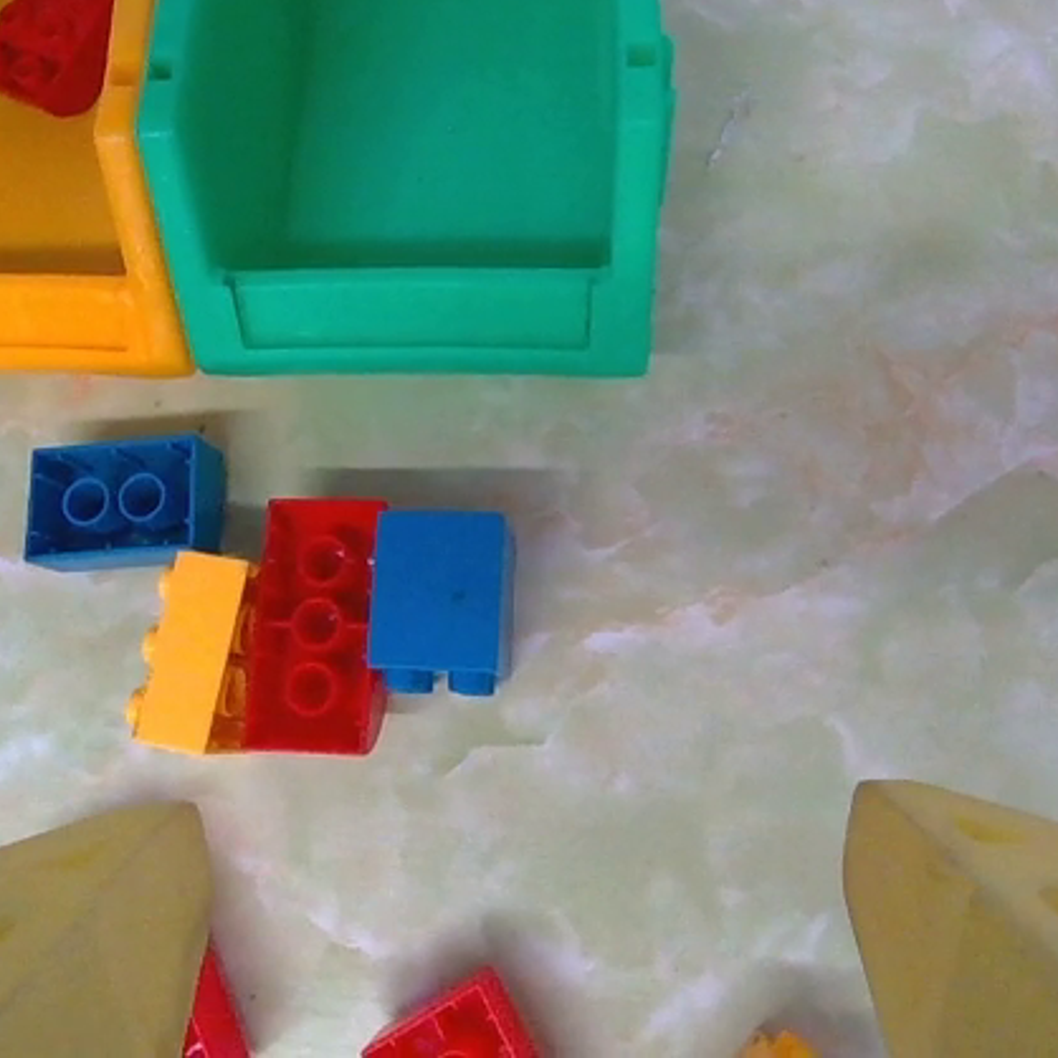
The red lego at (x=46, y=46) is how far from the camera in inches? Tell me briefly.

12.2 in, roughly.

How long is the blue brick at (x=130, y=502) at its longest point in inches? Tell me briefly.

I'd say 2.1 in.

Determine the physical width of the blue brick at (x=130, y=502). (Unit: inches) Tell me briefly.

About 1.4 in, judging by the image.

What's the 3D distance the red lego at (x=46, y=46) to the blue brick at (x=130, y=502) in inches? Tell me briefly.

Looks like 6.1 in.

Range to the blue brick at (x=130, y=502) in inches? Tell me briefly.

I'd say 10.6 in.

